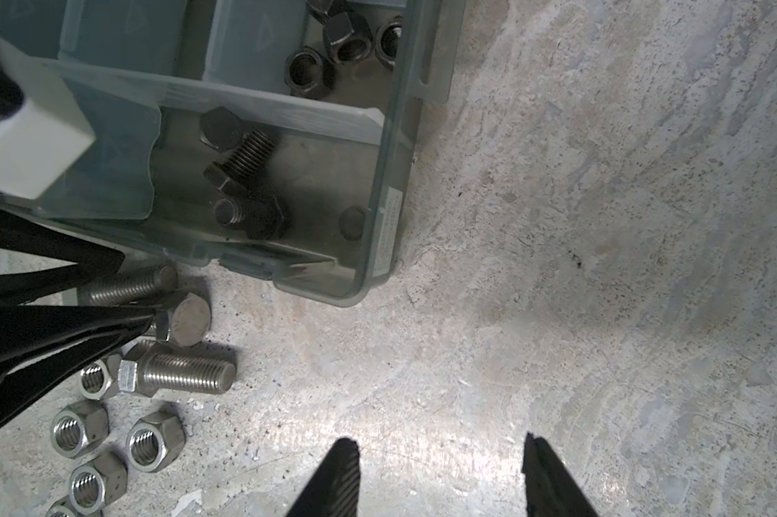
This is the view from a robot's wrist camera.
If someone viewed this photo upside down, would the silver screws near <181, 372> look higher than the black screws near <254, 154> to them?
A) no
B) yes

B

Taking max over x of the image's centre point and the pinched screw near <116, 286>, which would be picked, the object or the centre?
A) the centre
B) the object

A

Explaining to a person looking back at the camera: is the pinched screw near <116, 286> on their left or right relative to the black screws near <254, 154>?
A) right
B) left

A

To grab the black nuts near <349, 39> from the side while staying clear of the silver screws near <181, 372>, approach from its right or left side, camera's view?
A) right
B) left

A

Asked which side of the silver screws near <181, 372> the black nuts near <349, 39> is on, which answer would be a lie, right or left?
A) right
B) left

B

